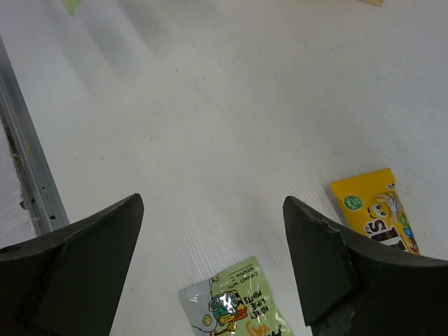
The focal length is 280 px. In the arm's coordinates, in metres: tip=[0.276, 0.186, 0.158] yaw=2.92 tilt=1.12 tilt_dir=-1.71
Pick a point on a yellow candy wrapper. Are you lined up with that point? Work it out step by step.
Yellow candy wrapper: pixel (378, 213)
Where the gripper would land if it went straight down: (240, 218)
Offset right in the image ~ 0.125 m
Offset up in the image ~ 0.001 m
Image right, in the arm's axes = (cos(yaw), sin(yaw)) = (cos(2.92), sin(2.92)) = (-0.976, 0.220)
Image up, in the arm's axes = (-sin(yaw), cos(yaw)) = (-0.220, -0.976)
Move = offset right * image right + offset up * image up = 0.125 * (-0.976, 0.220) + 0.001 * (-0.220, -0.976) = (-0.122, 0.027) m
Target = tip + move = (0.276, 0.186) + (-0.122, 0.027) = (0.154, 0.213) m
Distance to move = sqrt((-0.122)**2 + 0.027**2) = 0.125 m
Lined up (within 0.02 m)? 0.125 >= 0.02, so no
